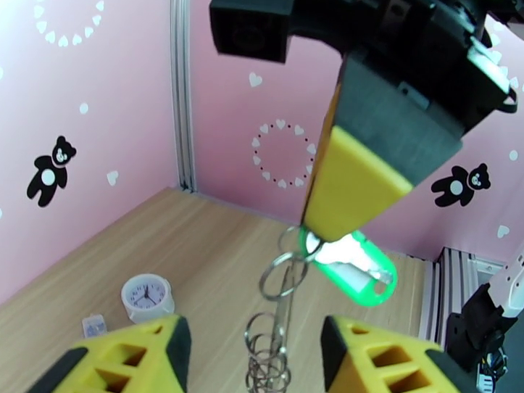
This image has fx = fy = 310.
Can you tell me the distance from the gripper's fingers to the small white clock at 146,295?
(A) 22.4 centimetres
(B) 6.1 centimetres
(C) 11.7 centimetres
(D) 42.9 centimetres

D

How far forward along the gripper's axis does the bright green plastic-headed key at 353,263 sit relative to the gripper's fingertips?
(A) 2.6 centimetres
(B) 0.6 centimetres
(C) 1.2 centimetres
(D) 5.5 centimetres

A

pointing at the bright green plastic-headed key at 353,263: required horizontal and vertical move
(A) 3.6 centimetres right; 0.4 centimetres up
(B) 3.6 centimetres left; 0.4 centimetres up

A

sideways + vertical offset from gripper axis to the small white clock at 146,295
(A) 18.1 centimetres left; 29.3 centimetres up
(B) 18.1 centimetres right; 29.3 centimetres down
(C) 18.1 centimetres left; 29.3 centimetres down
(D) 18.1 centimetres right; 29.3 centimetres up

C

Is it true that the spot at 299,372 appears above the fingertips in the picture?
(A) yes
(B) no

B

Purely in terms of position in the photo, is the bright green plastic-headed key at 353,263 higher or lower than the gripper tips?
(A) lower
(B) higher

B

